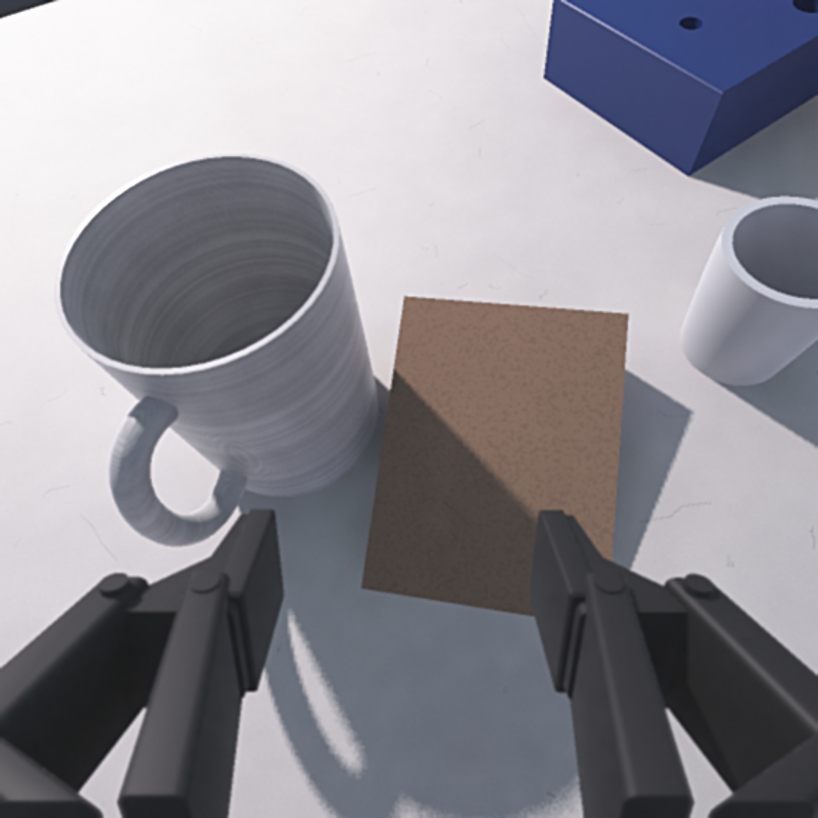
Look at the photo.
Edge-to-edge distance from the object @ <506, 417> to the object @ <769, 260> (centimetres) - 2.7 cm
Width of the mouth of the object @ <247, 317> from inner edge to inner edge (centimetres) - 7.5 cm
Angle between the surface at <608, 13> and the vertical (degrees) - 90 degrees
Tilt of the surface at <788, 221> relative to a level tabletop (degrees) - 88 degrees
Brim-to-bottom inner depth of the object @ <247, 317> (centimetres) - 9.2 cm
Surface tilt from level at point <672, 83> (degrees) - 90 degrees
